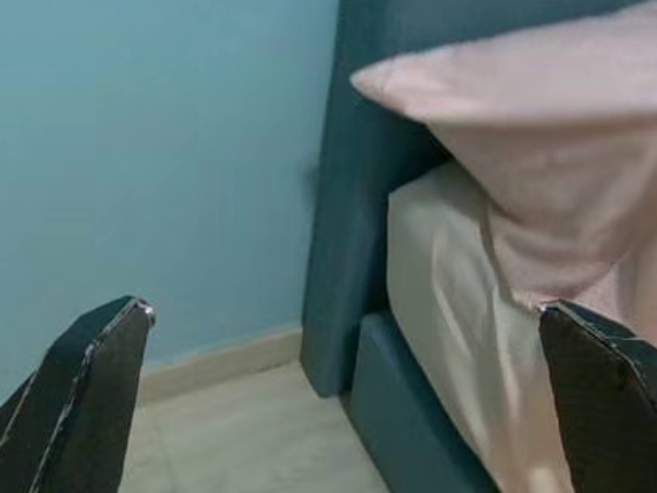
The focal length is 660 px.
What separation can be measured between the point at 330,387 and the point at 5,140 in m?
0.600

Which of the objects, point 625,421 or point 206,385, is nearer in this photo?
point 625,421

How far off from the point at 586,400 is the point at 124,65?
0.582m

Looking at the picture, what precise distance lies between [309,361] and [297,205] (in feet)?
1.042

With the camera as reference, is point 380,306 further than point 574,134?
Yes

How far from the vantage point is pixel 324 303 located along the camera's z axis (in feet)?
2.969

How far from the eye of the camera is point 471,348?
607mm

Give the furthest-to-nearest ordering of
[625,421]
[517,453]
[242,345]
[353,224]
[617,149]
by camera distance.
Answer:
[242,345] → [353,224] → [517,453] → [617,149] → [625,421]

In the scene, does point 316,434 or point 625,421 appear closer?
point 625,421

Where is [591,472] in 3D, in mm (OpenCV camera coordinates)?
(37, 32, 94)

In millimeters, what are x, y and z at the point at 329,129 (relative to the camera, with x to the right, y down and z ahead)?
(0, -130, 733)

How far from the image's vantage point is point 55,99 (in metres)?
0.593

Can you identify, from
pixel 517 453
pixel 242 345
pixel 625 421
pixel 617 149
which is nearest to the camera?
pixel 625 421

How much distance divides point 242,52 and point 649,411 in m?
0.604

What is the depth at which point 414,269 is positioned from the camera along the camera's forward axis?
700mm

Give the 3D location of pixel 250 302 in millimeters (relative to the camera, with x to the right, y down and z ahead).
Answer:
(-105, 74, 878)

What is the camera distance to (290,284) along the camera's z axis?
2.920 ft

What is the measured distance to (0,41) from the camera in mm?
541

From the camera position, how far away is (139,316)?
10.7 cm

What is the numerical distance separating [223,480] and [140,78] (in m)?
0.585

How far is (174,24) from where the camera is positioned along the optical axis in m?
0.590

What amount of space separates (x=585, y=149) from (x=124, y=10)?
39.5cm

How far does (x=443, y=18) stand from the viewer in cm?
57.9
